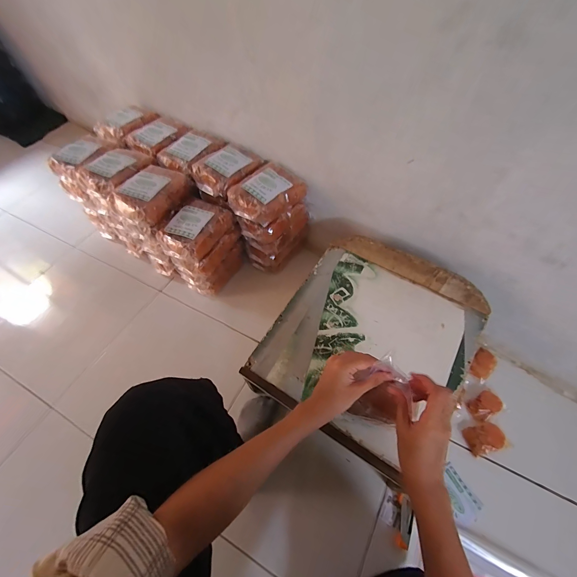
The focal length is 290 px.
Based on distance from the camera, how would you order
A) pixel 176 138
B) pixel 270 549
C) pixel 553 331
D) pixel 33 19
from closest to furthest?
pixel 270 549 → pixel 553 331 → pixel 176 138 → pixel 33 19

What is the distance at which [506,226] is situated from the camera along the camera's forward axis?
531mm

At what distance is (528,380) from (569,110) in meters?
0.641

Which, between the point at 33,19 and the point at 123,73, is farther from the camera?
the point at 33,19

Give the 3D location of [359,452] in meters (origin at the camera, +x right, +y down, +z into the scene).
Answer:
(0.130, 0.301, 0.518)

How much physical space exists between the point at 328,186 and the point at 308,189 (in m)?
0.069

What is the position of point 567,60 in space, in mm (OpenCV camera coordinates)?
(350, -285, 361)

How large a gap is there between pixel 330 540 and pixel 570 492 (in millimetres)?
524

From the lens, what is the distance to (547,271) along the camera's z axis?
0.553m

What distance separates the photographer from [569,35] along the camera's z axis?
0.346 m

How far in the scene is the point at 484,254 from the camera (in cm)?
59.4

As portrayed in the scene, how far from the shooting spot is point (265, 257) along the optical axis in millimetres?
868

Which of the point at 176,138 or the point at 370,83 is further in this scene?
the point at 176,138

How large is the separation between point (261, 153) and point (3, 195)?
117.0 centimetres

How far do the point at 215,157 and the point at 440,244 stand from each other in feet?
2.033

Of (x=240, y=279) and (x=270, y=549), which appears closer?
(x=270, y=549)

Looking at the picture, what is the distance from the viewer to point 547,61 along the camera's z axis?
371 millimetres

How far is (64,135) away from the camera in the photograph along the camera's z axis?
144.6 cm

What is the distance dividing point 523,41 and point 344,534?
86.8cm

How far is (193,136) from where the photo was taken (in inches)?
34.38

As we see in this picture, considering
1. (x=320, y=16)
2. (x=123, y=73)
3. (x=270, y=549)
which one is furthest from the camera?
(x=123, y=73)

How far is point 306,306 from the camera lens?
672mm

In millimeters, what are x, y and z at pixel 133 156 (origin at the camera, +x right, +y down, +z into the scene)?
(-450, -382, 848)
